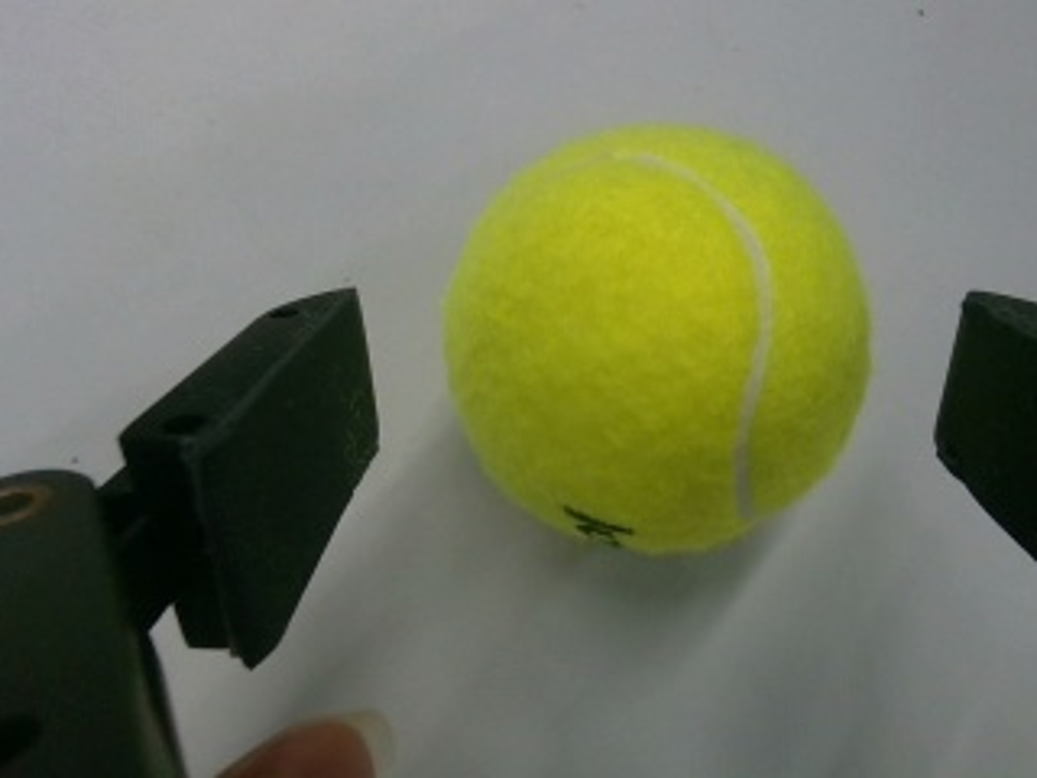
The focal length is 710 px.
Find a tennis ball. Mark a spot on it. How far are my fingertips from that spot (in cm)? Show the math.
Where the fingertips would meet: pixel (643, 358), depth ≈ 10.8 cm
Tennis ball: pixel (656, 319), depth ≈ 8.3 cm
Forward = object depth - fingertip depth = 8.3 - 10.8 = -2.5 cm
Right of the fingertips ≈ 0.0 cm
Down from the fingertips ≈ -0.4 cm
Distance = sqrt(forward^2 + right^2 + down^2) = sqrt((-2.5)^2 + 0.0^2 + (-0.4)^2) = 2.5 cm
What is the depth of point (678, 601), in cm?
13.1
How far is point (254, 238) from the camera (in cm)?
14.5
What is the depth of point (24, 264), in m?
0.134
